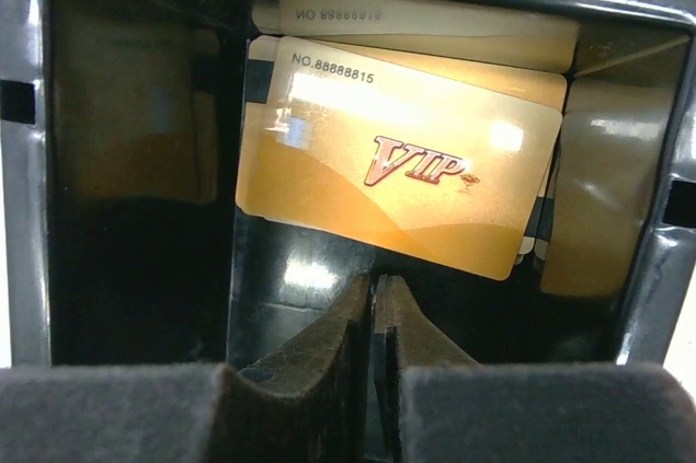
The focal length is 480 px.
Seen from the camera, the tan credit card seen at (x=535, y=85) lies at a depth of 13.0 cm.
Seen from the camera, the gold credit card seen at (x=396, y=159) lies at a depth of 13.9 cm.
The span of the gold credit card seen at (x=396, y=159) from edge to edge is 5.2 cm.
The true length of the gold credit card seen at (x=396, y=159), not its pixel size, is 8.7 cm.
